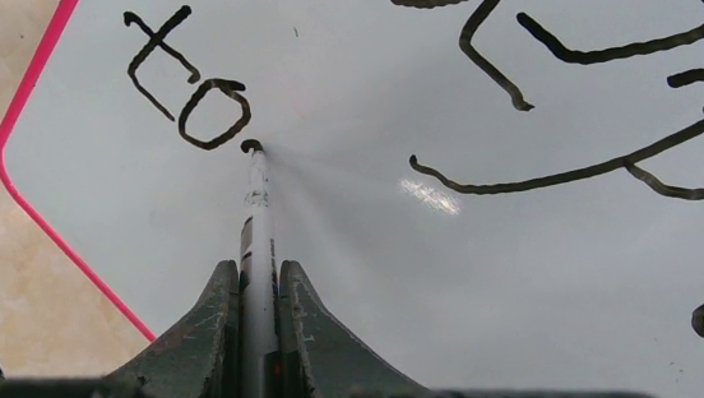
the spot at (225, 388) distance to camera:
6.6 cm
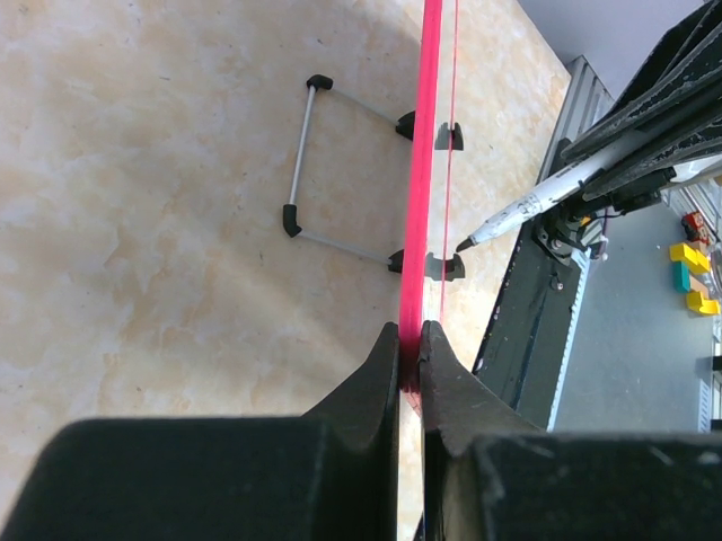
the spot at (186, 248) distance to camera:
34.7 cm
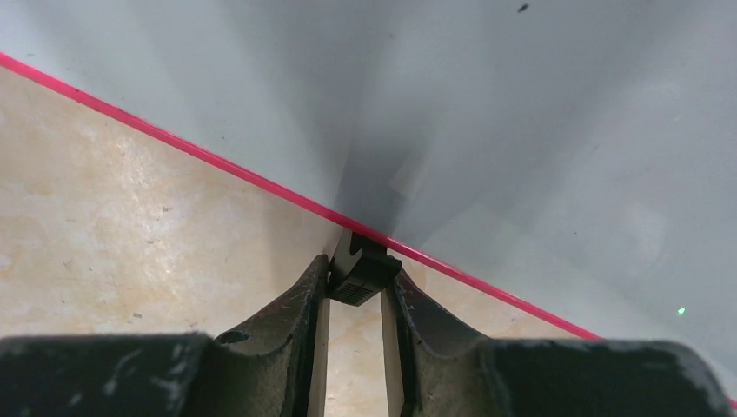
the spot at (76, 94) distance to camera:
12.5 cm
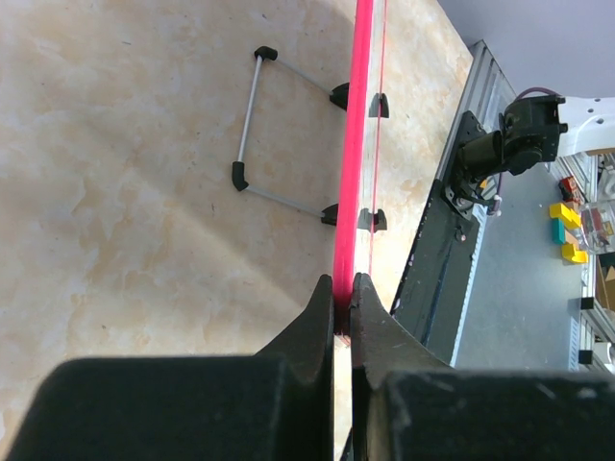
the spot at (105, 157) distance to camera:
31.3 cm
